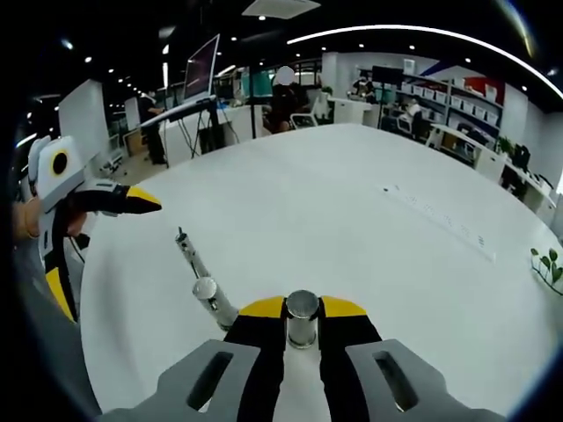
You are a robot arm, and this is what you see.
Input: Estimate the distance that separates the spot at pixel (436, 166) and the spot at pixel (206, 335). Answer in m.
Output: 0.693 meters
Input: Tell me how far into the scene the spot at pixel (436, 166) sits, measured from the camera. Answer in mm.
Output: 460 millimeters
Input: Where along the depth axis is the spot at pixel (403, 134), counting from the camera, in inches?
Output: 128.2 inches
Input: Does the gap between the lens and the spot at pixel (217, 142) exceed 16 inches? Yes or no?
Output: yes
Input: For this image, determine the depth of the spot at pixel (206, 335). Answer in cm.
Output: 13.3 centimeters
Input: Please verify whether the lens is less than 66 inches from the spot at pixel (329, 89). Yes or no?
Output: no
